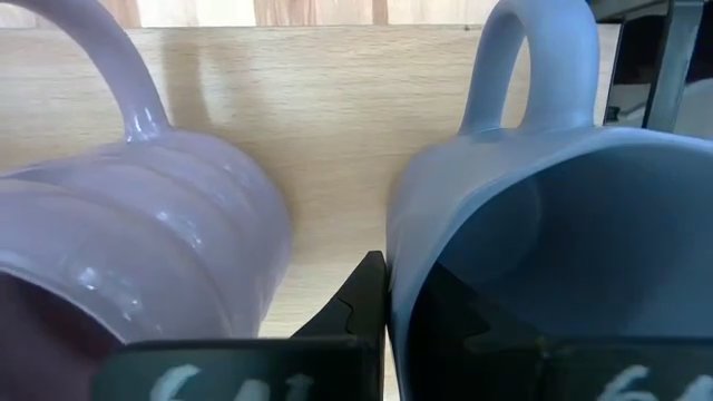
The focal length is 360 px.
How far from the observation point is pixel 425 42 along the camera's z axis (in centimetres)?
14.6

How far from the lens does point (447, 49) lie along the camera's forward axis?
147mm

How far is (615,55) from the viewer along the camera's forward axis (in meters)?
0.148

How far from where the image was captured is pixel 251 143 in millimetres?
155

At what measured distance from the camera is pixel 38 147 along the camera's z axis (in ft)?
0.499

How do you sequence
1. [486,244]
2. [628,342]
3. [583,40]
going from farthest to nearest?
[486,244]
[583,40]
[628,342]

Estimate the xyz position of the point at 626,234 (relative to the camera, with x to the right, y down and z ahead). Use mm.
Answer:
(85, 10, 114)

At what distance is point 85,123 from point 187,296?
11.6cm

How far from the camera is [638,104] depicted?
0.140 metres

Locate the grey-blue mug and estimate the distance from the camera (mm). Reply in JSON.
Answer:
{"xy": [557, 224], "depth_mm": 135}

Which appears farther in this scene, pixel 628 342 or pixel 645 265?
pixel 645 265

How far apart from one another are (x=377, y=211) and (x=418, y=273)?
9.6cm

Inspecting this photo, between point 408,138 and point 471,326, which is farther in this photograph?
point 408,138

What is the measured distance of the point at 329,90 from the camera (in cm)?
15.0

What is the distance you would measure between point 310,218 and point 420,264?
0.101m

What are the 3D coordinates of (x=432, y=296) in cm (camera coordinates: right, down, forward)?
(1.5, 1.9, 7.4)

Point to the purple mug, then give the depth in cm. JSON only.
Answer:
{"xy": [135, 235], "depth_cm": 7.8}

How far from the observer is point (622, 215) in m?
0.113
